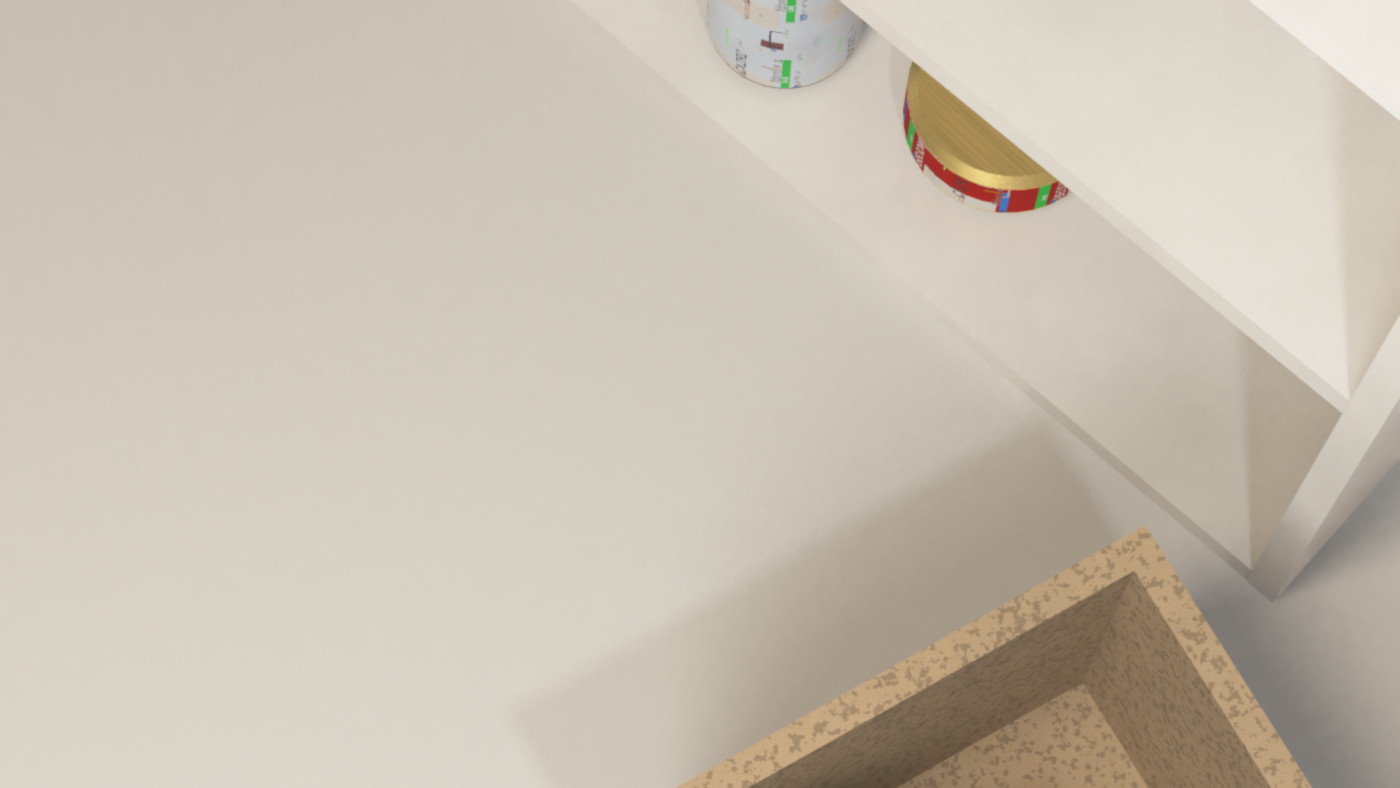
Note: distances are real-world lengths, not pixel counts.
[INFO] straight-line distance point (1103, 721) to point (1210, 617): 0.06 m
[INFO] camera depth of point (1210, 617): 1.45 m
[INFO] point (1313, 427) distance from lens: 1.46 m
